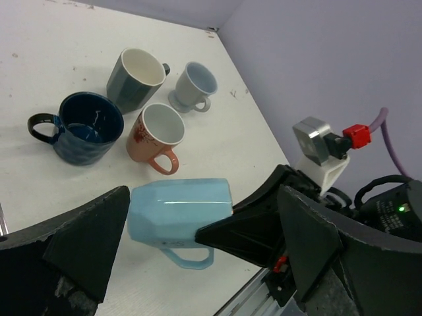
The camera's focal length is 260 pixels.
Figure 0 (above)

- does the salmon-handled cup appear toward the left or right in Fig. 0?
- Left.
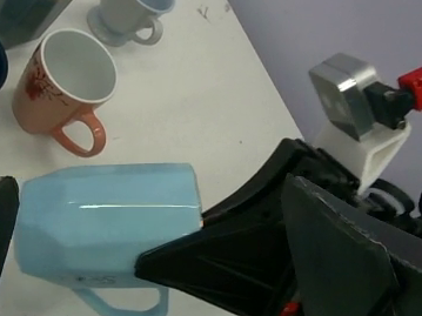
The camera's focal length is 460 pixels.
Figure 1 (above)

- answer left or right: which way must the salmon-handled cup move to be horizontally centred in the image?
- Right.
